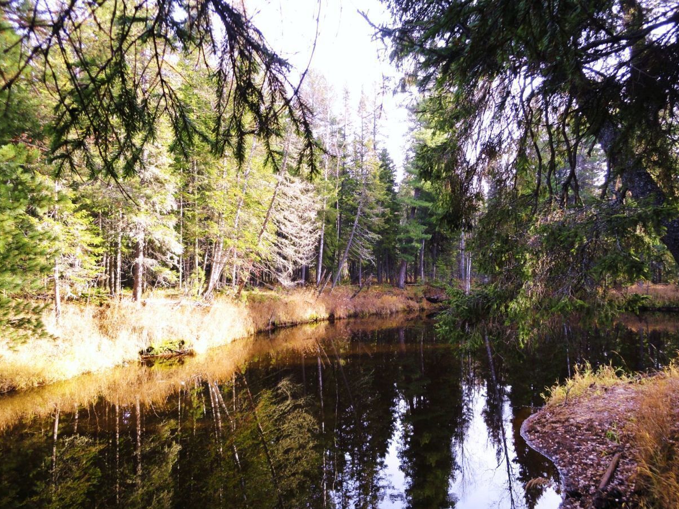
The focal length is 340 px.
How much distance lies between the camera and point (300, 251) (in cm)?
2088

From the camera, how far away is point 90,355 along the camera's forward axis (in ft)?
30.4

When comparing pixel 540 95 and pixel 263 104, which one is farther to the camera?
pixel 540 95

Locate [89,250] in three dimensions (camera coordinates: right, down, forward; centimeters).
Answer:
(-785, -11, 1064)

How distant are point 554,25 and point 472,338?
10.3 ft

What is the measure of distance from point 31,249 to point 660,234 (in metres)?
7.93

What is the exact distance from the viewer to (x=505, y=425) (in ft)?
23.6

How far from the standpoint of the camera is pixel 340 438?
660 cm

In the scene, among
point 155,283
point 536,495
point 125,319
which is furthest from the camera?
point 155,283

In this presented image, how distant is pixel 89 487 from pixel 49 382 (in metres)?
5.03

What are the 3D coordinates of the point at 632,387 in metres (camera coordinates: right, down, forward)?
(6.29, 2.85, 7.51)

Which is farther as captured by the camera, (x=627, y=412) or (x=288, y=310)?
(x=288, y=310)

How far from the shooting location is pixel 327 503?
481cm

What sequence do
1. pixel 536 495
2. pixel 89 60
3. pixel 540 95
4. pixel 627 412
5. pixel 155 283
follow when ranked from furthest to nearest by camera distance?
pixel 155 283 > pixel 627 412 > pixel 536 495 > pixel 540 95 > pixel 89 60

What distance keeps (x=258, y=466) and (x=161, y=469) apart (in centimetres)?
148

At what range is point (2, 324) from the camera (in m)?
5.26

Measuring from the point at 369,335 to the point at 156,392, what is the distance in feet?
33.2

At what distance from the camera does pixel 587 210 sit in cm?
337

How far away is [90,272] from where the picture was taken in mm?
10051

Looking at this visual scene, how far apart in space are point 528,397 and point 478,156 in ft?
23.2

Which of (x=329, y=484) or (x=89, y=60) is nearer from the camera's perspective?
(x=89, y=60)

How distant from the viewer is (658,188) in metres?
3.73

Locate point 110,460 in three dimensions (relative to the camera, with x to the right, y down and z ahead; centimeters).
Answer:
(-373, 334, 552)
